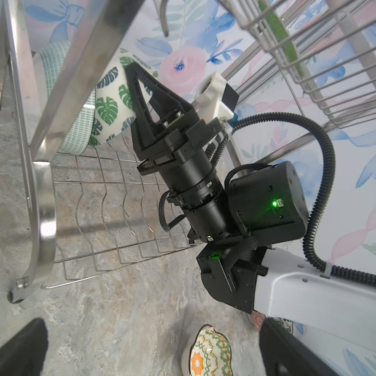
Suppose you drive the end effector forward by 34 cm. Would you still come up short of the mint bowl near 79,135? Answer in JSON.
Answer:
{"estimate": false}
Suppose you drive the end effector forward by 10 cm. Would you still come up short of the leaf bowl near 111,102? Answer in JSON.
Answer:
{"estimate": true}
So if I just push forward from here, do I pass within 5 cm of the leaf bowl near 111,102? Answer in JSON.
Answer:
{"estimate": false}
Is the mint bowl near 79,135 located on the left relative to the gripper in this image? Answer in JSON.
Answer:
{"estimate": true}
